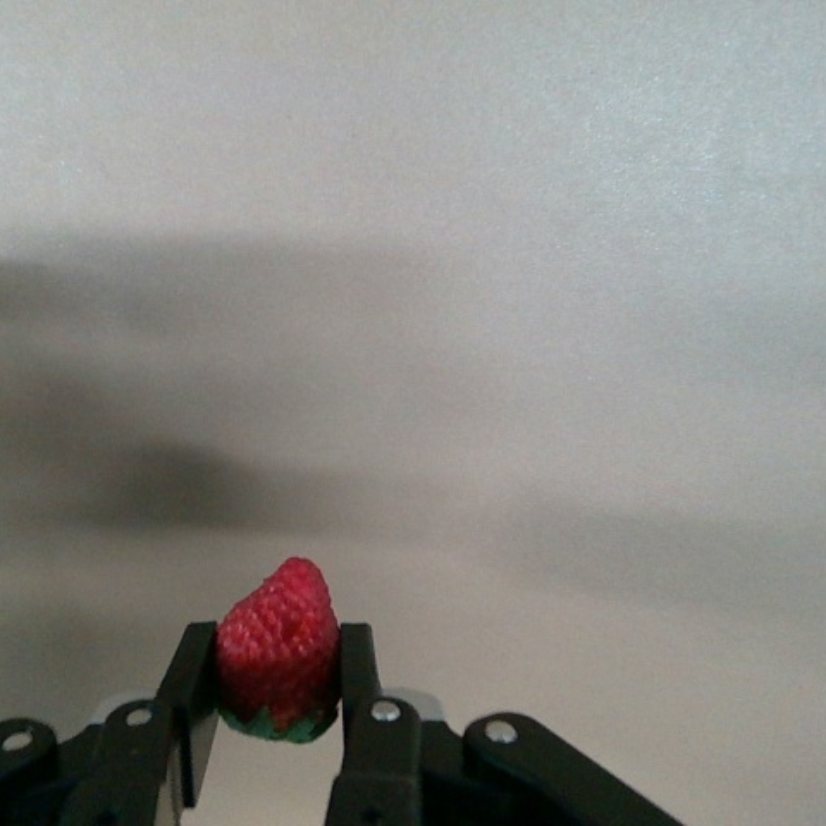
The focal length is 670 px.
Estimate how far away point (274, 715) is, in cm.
14.3
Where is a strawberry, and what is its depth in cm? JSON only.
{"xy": [277, 641], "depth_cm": 14.4}
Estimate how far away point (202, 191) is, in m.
0.248
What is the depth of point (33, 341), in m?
0.274
